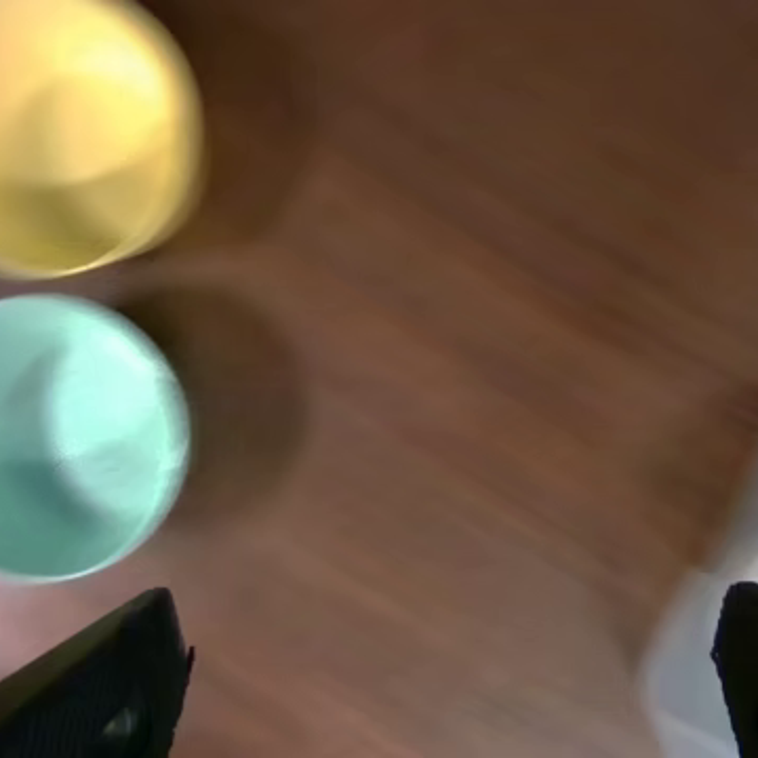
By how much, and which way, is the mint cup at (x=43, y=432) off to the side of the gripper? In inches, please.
left by 7.8 in

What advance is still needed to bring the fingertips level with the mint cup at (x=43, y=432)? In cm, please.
21.0 cm

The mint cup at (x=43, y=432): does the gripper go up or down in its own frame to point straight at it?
down

